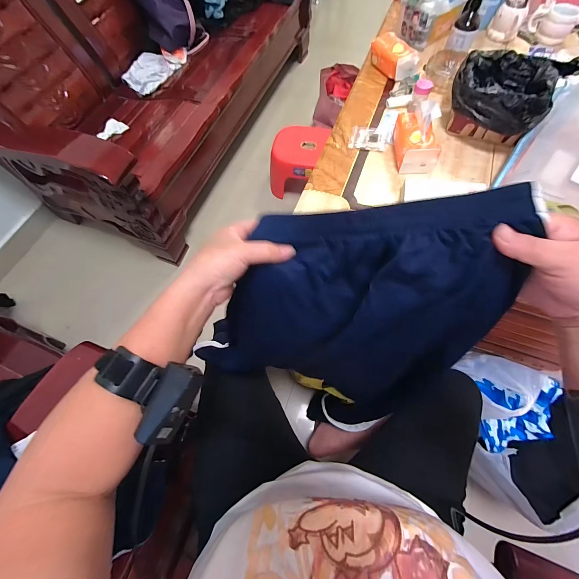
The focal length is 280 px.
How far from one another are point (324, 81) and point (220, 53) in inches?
19.91

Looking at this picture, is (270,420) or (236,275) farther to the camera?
(270,420)

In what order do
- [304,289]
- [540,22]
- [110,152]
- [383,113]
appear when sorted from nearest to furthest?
[304,289] < [110,152] < [383,113] < [540,22]

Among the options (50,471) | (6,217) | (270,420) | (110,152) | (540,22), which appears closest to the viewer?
(50,471)

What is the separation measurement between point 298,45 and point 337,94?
2.137 feet

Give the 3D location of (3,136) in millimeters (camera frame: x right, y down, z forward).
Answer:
(-929, -498, 910)

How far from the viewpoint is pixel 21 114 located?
3.083ft

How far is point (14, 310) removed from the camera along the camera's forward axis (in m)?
1.161

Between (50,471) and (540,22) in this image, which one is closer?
(50,471)

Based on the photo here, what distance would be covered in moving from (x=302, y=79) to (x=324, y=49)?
413 mm

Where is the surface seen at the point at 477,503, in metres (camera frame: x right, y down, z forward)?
(0.535, 0.607, 0.795)

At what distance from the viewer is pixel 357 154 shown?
0.784 metres

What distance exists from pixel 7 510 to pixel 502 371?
2.731ft

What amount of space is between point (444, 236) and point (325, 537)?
0.280 m

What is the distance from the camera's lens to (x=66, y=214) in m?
1.206

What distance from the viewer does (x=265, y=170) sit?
1329 millimetres

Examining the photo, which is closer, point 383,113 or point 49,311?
point 383,113

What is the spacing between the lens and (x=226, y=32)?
1.322 m

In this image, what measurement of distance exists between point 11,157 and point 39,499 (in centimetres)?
105.8

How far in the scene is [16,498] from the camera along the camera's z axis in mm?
211

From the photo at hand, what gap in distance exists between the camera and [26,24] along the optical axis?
3.005ft

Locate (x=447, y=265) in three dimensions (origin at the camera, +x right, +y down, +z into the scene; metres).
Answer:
(0.142, -0.022, 0.251)

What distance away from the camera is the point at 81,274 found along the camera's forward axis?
1346 millimetres
